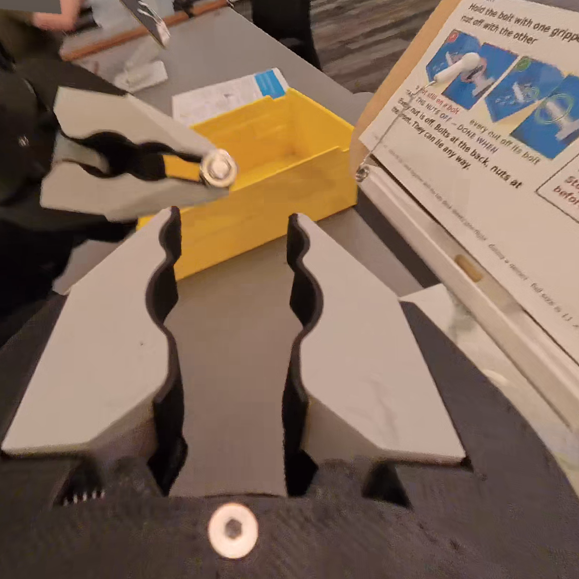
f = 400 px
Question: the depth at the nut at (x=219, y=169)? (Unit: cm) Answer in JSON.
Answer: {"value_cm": 18.1}

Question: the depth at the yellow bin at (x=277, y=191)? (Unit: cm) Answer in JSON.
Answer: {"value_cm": 46.5}

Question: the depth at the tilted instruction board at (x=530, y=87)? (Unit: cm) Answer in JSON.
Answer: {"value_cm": 22.4}

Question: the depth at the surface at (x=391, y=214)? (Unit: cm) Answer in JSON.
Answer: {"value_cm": 25.3}

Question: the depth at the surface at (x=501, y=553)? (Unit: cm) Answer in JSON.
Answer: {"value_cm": 5.9}

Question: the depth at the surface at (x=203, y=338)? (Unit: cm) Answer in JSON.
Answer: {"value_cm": 43.4}

